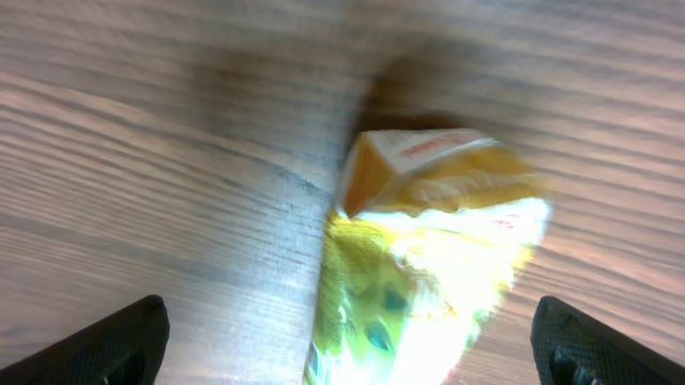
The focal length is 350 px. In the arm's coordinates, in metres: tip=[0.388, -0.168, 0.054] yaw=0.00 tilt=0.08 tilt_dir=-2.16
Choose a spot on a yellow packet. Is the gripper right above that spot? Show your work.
Yellow packet: pixel (439, 215)
Going straight down, the gripper lands at: (344, 261)
Error right in the picture ~ 0.027 m
Error up in the picture ~ 0.022 m
Picture right, in the arm's axes = (cos(yaw), sin(yaw)) = (cos(0.00), sin(0.00)) = (1.000, 0.000)
Picture up, in the arm's axes = (-sin(yaw), cos(yaw)) = (0.000, 1.000)
Move = error right * picture right + error up * picture up = 0.027 * (1.000, 0.000) + 0.022 * (0.000, 1.000) = (0.027, 0.022) m
Target = tip + move = (0.388, -0.168) + (0.027, 0.022) = (0.415, -0.146) m
Distance to move = sqrt(0.027**2 + 0.022**2) = 0.035 m
Lined up (within 0.02 m)? 0.035 >= 0.02, so no
